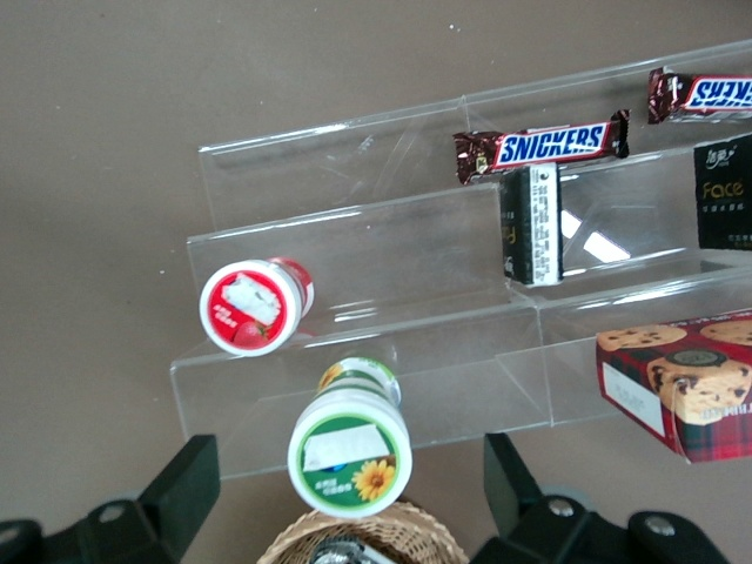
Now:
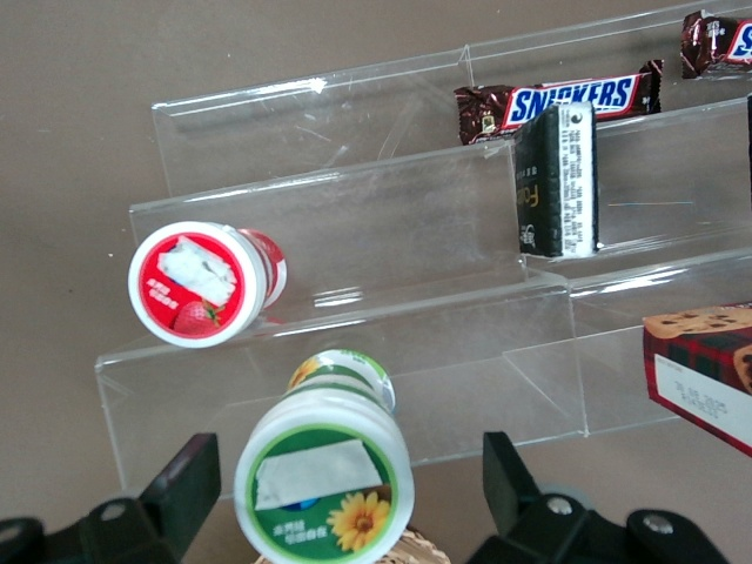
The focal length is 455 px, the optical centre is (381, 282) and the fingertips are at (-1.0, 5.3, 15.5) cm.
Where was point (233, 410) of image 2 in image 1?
[275, 402]
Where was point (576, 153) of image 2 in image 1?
[544, 203]
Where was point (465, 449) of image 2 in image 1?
[456, 435]
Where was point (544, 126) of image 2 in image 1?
[519, 181]
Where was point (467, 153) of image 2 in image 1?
[461, 194]
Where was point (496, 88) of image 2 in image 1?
[488, 134]
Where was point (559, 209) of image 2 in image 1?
[531, 247]
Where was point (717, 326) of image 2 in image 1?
[645, 342]
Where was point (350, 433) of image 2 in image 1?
[368, 420]
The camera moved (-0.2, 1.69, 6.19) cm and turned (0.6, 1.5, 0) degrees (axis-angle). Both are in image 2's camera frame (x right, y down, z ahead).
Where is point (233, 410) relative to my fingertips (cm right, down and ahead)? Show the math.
In image 1: (275, 402)
Lens distortion: small
Corrected for the turn = (275, 402) rotated by (-0.6, -1.5, 0) degrees = (262, 408)
Parallax in x = 262 - 233 = 29 px
Pixels from centre = 262 - 381 = -119 px
Depth = (focal length * move right - pixels from centre * move ahead) / parallax = (455 * (-0.2) - (-119) * 6.19) / 29 = (-91 - (-736.61)) / 29 = 645.61 / 29 = 22.3 cm
Right of the camera = (x - centre x) * depth / focal length = (233 - 381) * 22.3 / 455 = -7.3 cm
Down from the camera = (y - centre y) * depth / focal length = (410 - 282) * 22.3 / 455 = 6.3 cm
From the fingertips = (right, down, depth) - fingertips = (-7.3, 6.3, 22.3) - (-1.0, 5.3, 15.5) = (-6.3, 1.0, 6.8) cm
Between the fingers? no
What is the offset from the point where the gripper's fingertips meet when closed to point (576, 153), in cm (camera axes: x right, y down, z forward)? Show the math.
In image 1: (544, 203)
Lens distortion: small
Corrected for the turn = (544, 203) rotated by (-0.6, -1.5, 0) degrees = (530, 209)
Parallax in y = 209 - 153 = 56 px
Pixels from centre = 209 - 282 = -73 px
Depth = (focal length * move down - pixels from centre * move ahead) / parallax = (455 * 1.69 - (-73) * 6.19) / 56 = (768.95 - (-451.87)) / 56 = 1220.82 / 56 = 21.8 cm
Right of the camera = (x - centre x) * depth / focal length = (576 - 381) * 21.8 / 455 = 9.3 cm
Down from the camera = (y - centre y) * depth / focal length = (153 - 282) * 21.8 / 455 = -6.2 cm
From the fingertips = (right, down, depth) - fingertips = (9.3, -6.2, 21.8) - (-1.0, 5.3, 15.5) = (10.3, -11.5, 6.3) cm
Between the fingers? no
